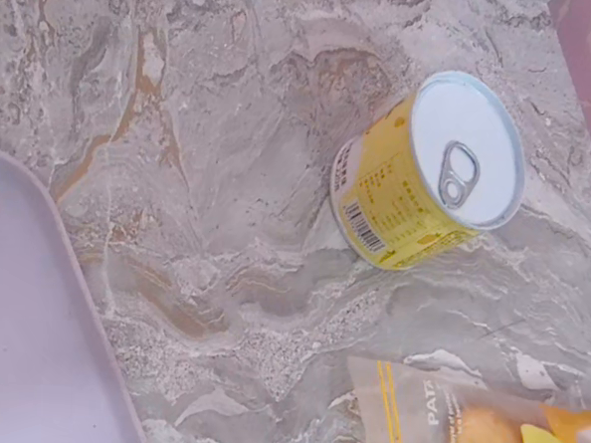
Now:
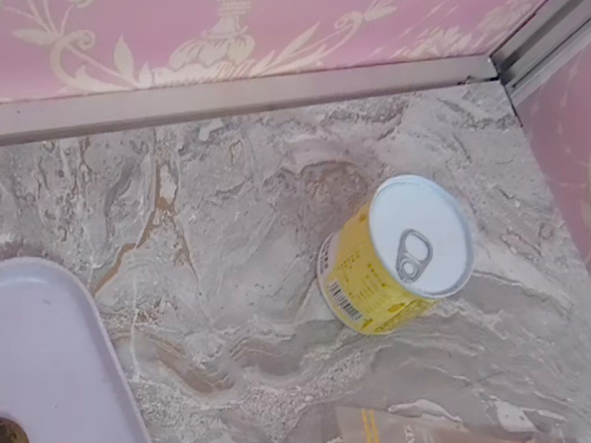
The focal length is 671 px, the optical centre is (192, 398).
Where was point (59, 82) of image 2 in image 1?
out of view
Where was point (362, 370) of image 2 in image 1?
[377, 313]
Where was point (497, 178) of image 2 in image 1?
[529, 89]
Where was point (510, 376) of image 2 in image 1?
[533, 325]
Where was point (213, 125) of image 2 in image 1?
out of view
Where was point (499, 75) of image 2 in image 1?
out of view
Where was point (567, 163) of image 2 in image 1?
out of view
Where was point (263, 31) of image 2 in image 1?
out of view
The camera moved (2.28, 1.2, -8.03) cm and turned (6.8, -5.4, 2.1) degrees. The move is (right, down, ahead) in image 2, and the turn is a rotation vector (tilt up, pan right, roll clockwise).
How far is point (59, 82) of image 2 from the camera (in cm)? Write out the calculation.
Same point in image 1: out of view, so can't triangulate
Estimated depth: about 41.8 cm
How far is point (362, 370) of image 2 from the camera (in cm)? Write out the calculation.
Same point in image 1: (377, 313)
Lens distortion: small
With the camera's turn undone = (377, 313) rotated by (-6.8, 5.4, -2.1) degrees = (443, 384)
Shift in x = 443 - 362 = 81 px
Pixels from centre = 443 - 192 = 251 px
Depth = (focal length * move right - pixels from centre * move ahead) / shift = (671 * 2.28 - 251 * (-8.03)) / 81 = (1529.88 - (-2015.53)) / 81 = 3545.41 / 81 = 43.8 cm
